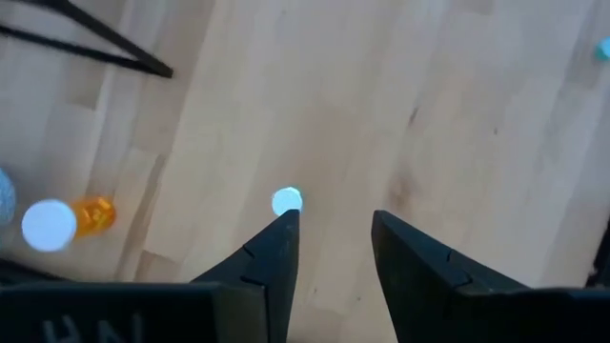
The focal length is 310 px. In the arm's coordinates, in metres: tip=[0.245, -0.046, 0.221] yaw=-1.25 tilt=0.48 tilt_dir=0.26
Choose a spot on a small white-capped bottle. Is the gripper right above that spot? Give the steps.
Small white-capped bottle: pixel (287, 201)
Spot straight below the gripper: (311, 219)
Gap right in the picture ≈ -0.024 m
Gap up in the picture ≈ 0.016 m
Picture right, in the arm's axes = (cos(yaw), sin(yaw)) = (cos(-1.25), sin(-1.25)) = (0.315, -0.949)
Picture up, in the arm's axes = (-sin(yaw), cos(yaw)) = (0.949, 0.315)
Move = gap right × picture right + gap up × picture up = -0.024 × (0.315, -0.949) + 0.016 × (0.949, 0.315) = (0.008, 0.028) m
Target = tip + move = (0.245, -0.046) + (0.008, 0.028) = (0.253, -0.018) m
Distance to move = √(0.008² + 0.028²) = 0.029 m
Lined up (within 0.02 m)? 0.029 ≥ 0.02, so no
